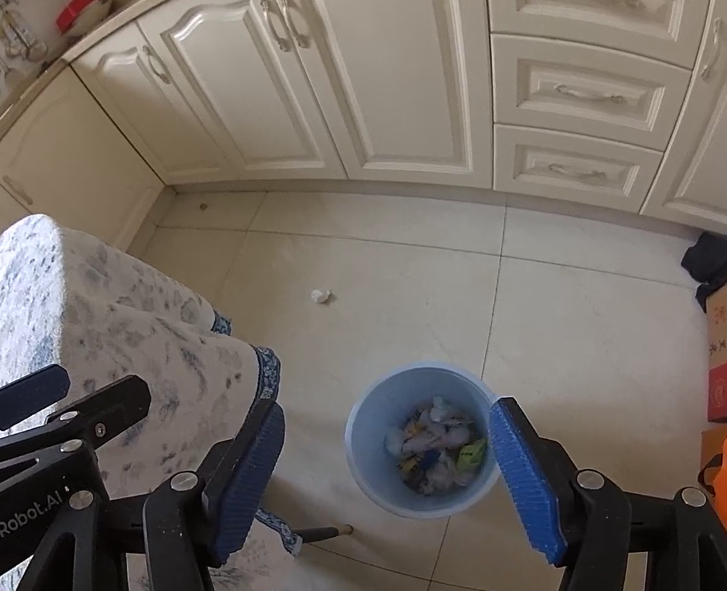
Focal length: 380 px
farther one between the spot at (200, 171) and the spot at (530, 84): the spot at (200, 171)
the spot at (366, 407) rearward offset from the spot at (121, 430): 19 inches
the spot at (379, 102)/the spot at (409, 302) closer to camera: the spot at (379, 102)
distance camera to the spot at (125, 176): 45 inches
